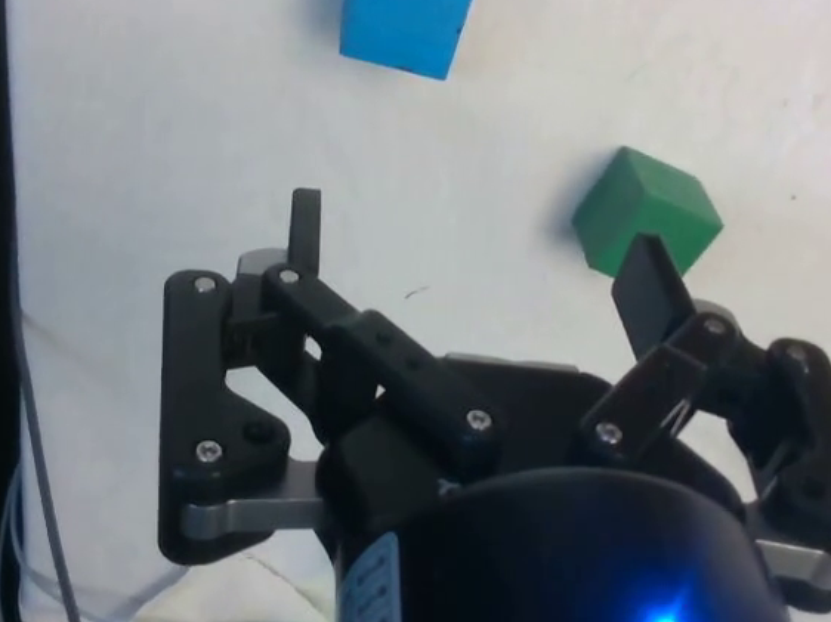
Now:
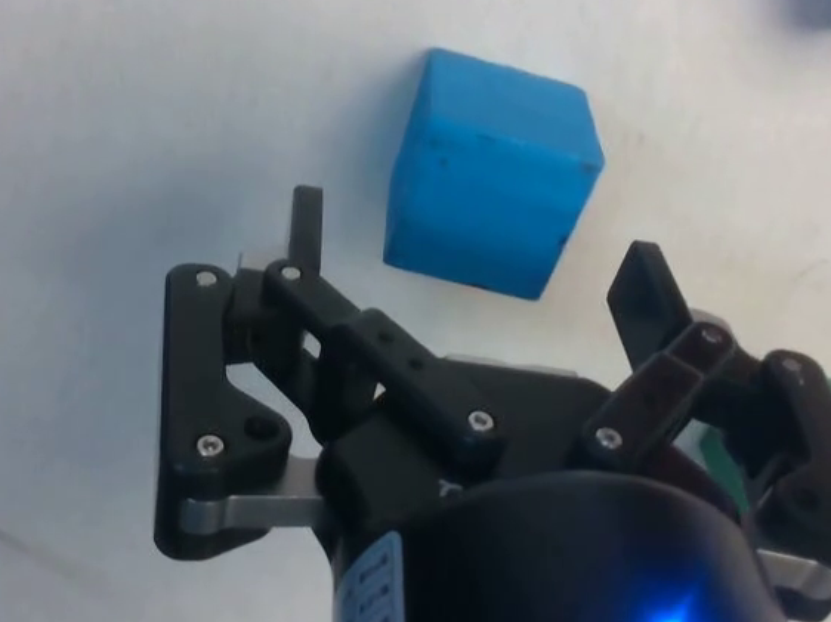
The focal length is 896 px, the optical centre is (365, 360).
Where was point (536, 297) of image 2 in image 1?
[444, 76]
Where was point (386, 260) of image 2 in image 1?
[342, 51]
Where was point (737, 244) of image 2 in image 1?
[585, 54]
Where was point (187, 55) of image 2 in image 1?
out of view
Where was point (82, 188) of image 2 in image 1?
[120, 23]
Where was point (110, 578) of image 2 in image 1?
[132, 371]
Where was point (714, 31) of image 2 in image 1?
out of view
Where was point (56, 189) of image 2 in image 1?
[101, 25]
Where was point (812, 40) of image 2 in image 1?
out of view
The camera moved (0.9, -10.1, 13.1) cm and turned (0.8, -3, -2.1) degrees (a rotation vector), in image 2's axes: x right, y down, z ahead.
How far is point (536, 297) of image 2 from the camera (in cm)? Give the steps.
In image 1: (444, 76)
Lens distortion: small
Without the rotation = (444, 76) rotated by (-0.8, 3, 2.1) degrees = (501, 92)
Disparity in y = 92 - 297 = -205 px
Pixels from centre = 92 - 360 = -268 px
Depth = (focal length * move down - pixels from centre * move ahead) / disparity = (896 * (-10.1) - (-268) * 13.1) / (-205) = (-9049.6 - (-3510.8)) / (-205) = -5538.8 / (-205) = 27.0 cm
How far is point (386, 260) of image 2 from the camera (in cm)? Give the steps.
In image 1: (342, 51)
Lens distortion: small
Without the rotation = (342, 51) rotated by (-0.8, 3, 2.1) degrees = (400, 65)
Disparity in y = 65 - 260 = -195 px
Pixels from centre = 65 - 360 = -295 px
Depth = (focal length * move down - pixels from centre * move ahead) / disparity = (896 * (-10.1) - (-295) * 13.1) / (-195) = (-9049.6 - (-3864.5)) / (-195) = -5185.1 / (-195) = 26.6 cm
